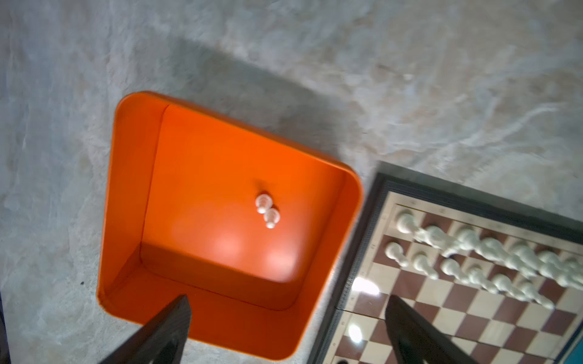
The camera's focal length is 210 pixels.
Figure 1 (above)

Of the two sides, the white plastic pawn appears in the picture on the right.
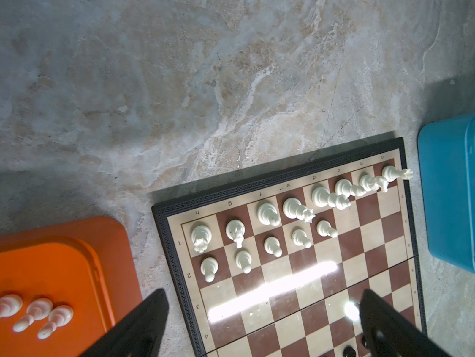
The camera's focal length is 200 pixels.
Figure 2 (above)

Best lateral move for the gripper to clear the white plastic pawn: right.
